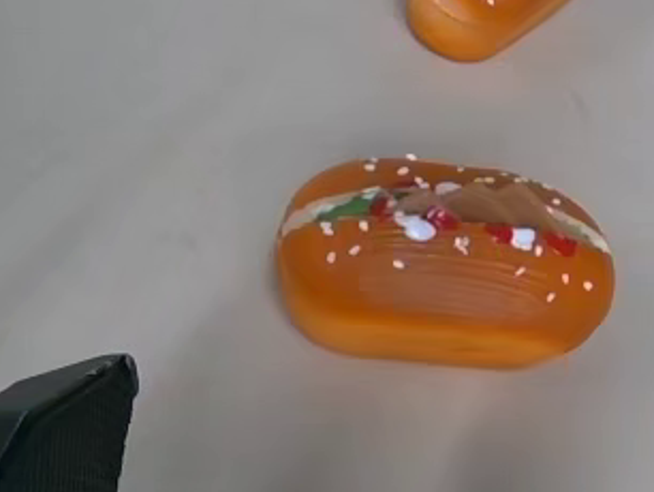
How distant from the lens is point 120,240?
210mm

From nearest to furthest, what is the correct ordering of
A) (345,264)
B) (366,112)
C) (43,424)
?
(43,424) → (345,264) → (366,112)

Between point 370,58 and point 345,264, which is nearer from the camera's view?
point 345,264

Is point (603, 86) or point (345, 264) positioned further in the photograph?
point (603, 86)

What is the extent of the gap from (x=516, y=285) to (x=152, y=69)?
12.2 cm

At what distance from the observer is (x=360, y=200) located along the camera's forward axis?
19.4 cm

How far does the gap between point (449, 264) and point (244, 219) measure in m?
0.059

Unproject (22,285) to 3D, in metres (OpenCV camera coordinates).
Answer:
(-0.071, 0.009, 0.197)

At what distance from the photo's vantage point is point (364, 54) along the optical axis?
0.858 feet

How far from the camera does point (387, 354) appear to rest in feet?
0.658

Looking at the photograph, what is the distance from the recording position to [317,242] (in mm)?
192

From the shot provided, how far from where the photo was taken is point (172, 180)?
223 mm

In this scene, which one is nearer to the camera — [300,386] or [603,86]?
[300,386]

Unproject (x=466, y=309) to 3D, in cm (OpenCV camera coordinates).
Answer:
(3.2, 1.5, 19.2)

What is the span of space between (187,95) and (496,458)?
0.130m

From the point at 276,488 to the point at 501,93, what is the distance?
14.4 centimetres

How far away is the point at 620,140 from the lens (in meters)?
0.258

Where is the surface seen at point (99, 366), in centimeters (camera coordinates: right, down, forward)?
(-2.6, 1.4, 9.6)

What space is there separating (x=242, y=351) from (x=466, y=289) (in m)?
0.054

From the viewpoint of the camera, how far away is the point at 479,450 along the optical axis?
7.60 inches

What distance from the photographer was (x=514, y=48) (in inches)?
10.80

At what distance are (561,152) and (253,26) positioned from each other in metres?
0.101

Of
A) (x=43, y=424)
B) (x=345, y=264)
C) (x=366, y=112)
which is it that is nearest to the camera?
(x=43, y=424)
